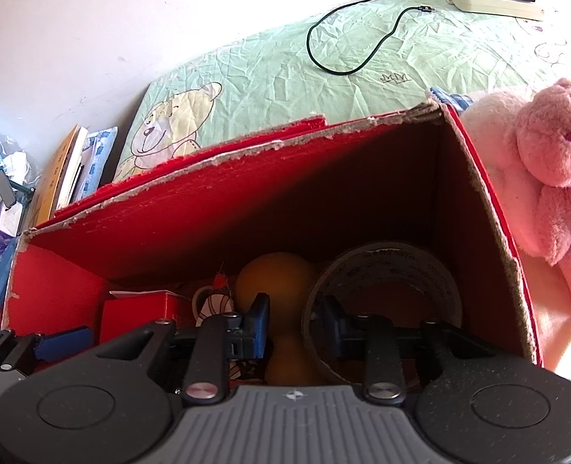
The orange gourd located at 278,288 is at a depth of eighteen centimetres.
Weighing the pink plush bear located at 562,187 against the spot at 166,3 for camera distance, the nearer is the pink plush bear located at 562,187.
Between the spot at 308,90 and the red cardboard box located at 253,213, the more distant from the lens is the spot at 308,90.
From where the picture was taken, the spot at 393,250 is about sixteen centimetres away.
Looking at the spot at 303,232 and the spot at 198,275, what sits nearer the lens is the spot at 303,232.
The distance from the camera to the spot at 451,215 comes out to thirteen centimetres.
